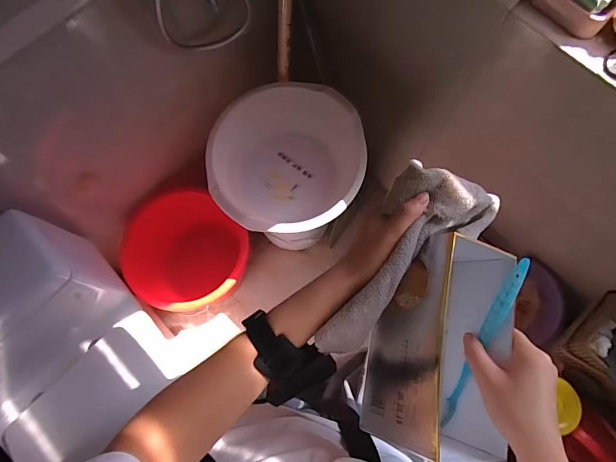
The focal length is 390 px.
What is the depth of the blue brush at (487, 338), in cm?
37.4
